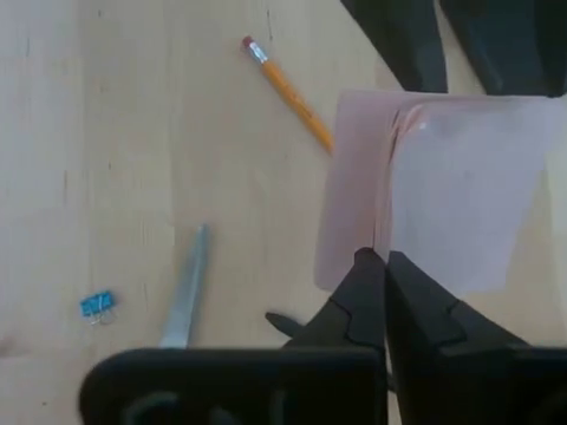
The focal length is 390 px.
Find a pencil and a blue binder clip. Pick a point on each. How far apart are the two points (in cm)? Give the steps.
Pencil: pixel (271, 70), depth ≈ 25.2 cm
Blue binder clip: pixel (97, 305), depth ≈ 21.8 cm
Difference in the image plane ≈ 17.3 cm
Depth difference = 25.2 - 21.8 = 3.4 cm
Distance = √(difference in the image plane² + depth difference²) = √(17.3² + 3.4²) = 17.6 cm
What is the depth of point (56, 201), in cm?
21.8
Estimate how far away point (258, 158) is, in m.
0.25
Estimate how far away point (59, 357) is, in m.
0.21
